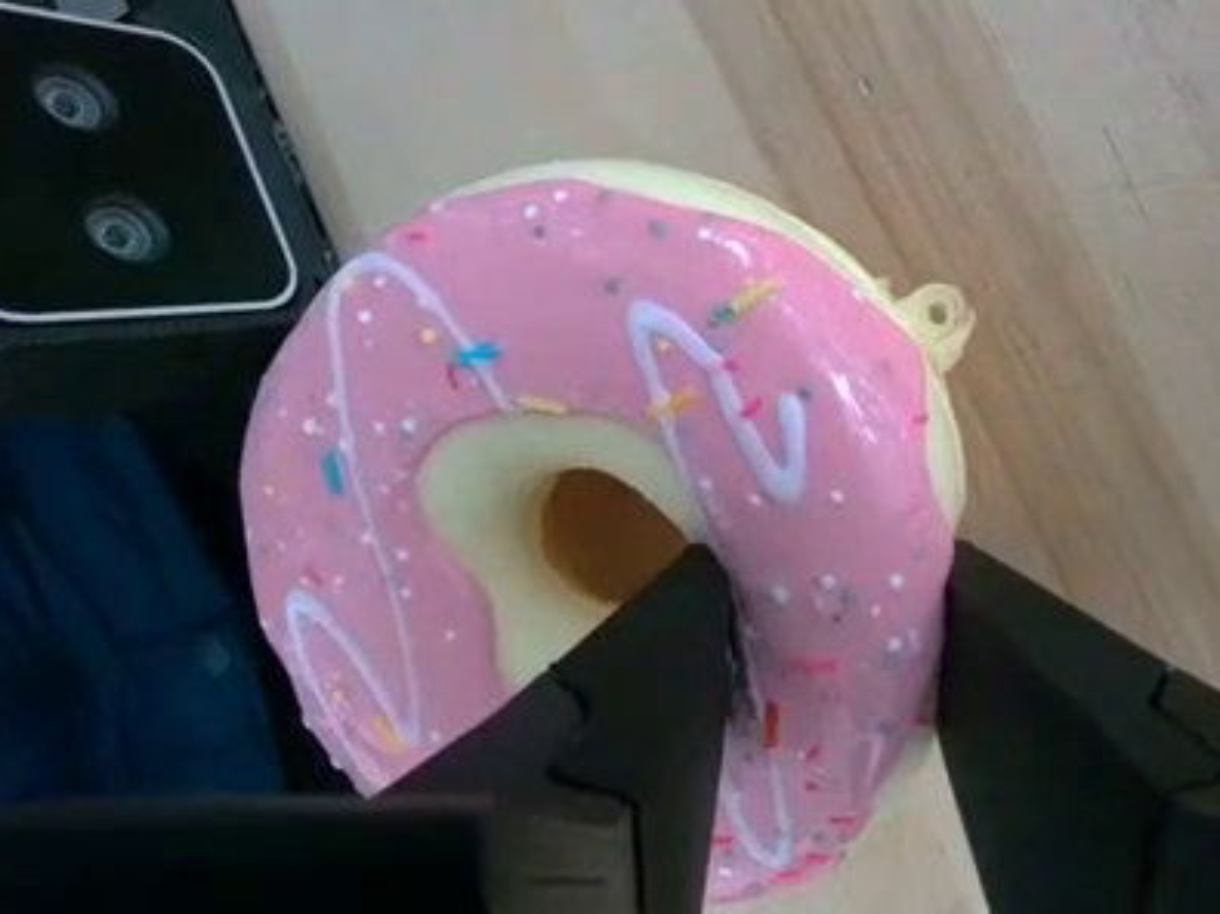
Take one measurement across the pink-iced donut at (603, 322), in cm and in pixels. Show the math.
Physical size ≈ 7.7 cm
Opposite edges: (256, 402), (939, 607)
Apparent size = sqrt((939 - 256)^2 + (607 - 402)^2) = 713 px
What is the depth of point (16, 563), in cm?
45.2
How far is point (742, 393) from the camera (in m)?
0.094
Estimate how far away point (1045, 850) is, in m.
0.075
